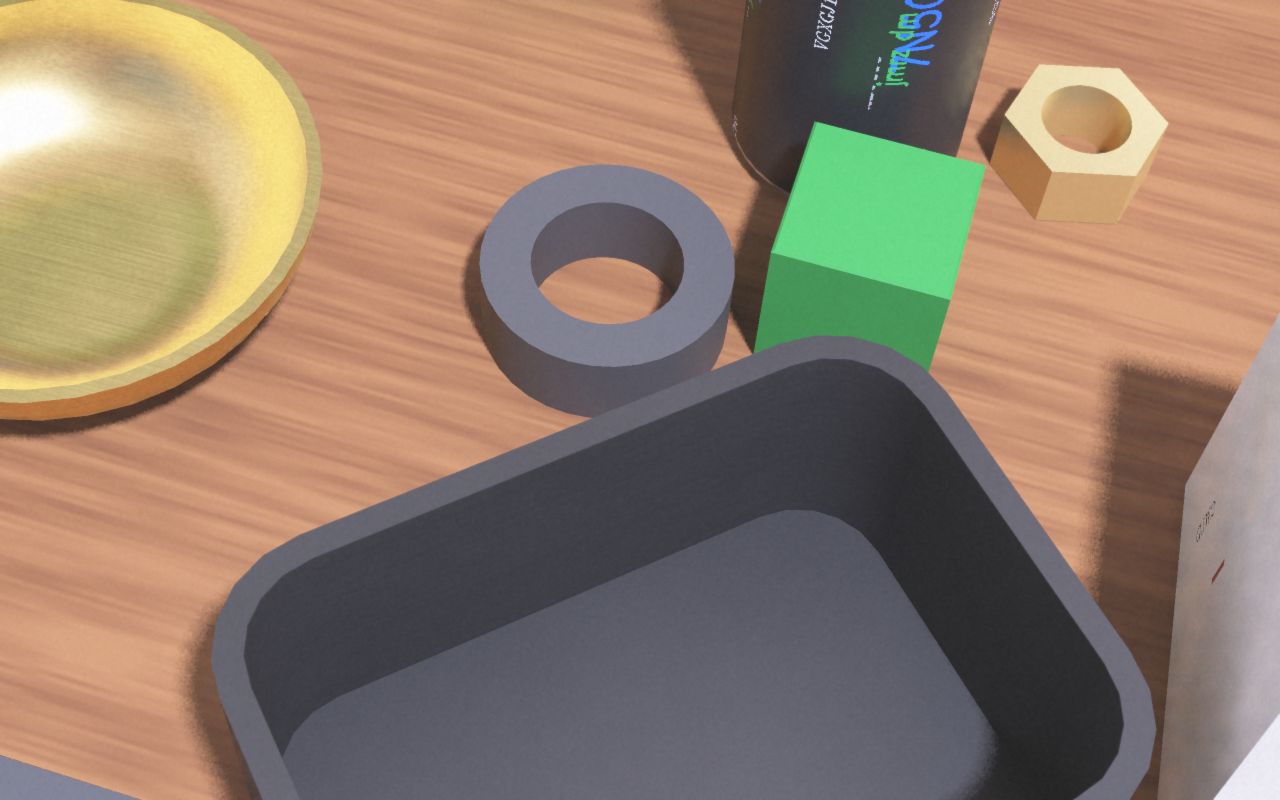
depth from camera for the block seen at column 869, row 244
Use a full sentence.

Looking through the camera, the block seen at column 869, row 244 is about 386 mm away.

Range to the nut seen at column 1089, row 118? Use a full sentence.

The nut seen at column 1089, row 118 lies at roughly 448 mm from the camera.

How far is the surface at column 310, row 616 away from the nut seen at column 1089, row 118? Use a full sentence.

The Euclidean distance from the surface at column 310, row 616 to the nut seen at column 1089, row 118 measures 223 mm.

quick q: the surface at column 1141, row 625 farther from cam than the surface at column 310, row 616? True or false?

true

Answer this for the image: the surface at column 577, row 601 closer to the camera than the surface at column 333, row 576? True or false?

false

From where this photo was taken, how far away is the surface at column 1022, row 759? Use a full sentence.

Measured from the camera, the surface at column 1022, row 759 is 358 mm away.

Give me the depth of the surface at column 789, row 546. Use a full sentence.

In this image, the depth of the surface at column 789, row 546 is roughly 385 mm.

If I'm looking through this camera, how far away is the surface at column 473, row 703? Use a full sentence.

As far as I can tell, the surface at column 473, row 703 is 363 mm from the camera.

